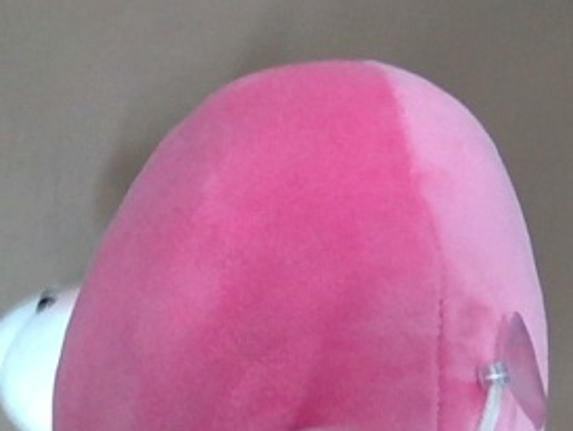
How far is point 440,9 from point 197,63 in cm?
15.8

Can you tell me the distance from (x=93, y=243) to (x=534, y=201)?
1.009ft

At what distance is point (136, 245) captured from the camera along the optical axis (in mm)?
192

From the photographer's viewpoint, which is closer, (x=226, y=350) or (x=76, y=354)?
(x=226, y=350)

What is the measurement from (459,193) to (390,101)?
3.0 cm

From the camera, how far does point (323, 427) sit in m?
0.155

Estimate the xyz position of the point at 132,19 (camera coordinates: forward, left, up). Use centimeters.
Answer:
(51.4, 9.3, 12.0)

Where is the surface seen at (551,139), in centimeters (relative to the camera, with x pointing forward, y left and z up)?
(54.4, -18.3, 5.3)

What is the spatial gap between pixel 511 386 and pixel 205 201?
79 millimetres

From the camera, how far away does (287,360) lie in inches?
6.49

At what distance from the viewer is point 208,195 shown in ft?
0.609

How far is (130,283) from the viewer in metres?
0.188

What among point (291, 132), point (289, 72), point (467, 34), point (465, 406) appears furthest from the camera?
point (467, 34)

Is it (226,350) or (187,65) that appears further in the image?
(187,65)

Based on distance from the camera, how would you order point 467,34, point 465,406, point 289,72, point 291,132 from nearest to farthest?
point 465,406 < point 291,132 < point 289,72 < point 467,34

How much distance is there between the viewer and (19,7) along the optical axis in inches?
20.13

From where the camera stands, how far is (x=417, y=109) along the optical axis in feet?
0.633

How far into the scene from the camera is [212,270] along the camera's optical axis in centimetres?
17.8

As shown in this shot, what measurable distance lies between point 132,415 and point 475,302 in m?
0.077

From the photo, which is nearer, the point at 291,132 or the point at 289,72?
the point at 291,132

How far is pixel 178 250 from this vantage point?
0.183m

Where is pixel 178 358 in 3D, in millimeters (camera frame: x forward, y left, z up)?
(174, 22, -30)

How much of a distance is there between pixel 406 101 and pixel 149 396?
0.296ft
